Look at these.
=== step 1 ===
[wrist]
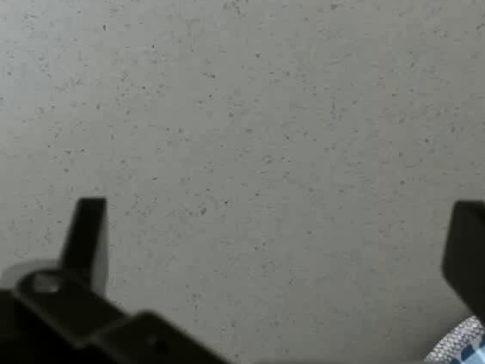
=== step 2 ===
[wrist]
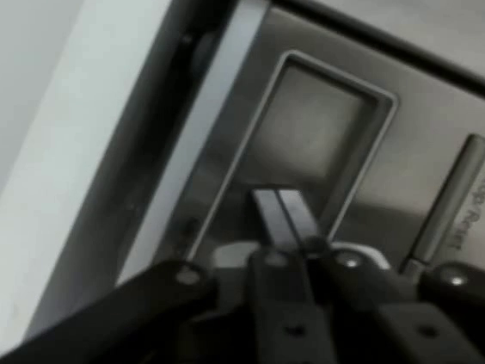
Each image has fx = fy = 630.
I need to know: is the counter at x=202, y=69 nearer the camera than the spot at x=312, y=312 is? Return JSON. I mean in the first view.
{"value": true}
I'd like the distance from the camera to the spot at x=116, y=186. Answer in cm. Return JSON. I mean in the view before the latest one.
{"value_cm": 51.1}
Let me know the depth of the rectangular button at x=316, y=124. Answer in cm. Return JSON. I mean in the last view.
{"value_cm": 16.1}
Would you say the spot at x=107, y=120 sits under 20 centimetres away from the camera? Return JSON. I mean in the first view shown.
{"value": false}
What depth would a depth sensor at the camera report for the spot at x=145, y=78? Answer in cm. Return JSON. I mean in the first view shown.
{"value_cm": 47.3}
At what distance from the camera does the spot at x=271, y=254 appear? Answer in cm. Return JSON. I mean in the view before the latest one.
{"value_cm": 57.9}
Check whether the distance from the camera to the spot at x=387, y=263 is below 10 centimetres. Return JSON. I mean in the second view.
{"value": false}
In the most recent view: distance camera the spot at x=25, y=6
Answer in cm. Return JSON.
{"value_cm": 48.5}
